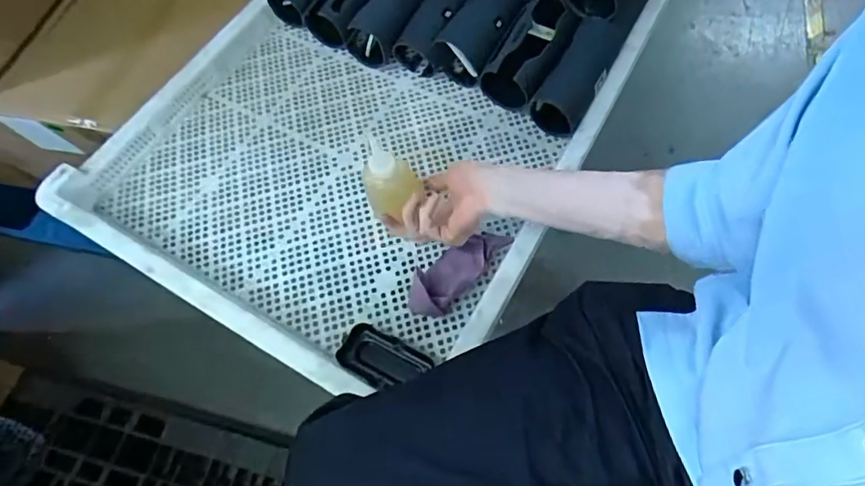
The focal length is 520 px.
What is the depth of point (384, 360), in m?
0.580
